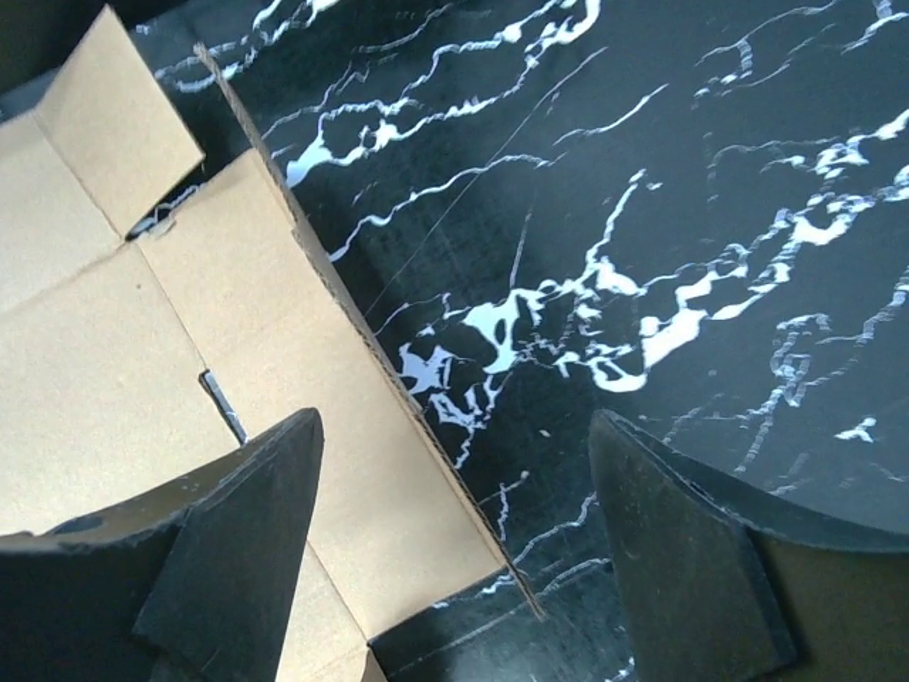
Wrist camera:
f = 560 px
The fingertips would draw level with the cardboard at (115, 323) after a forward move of 0.066 m.
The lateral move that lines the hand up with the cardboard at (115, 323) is 0.133 m left.
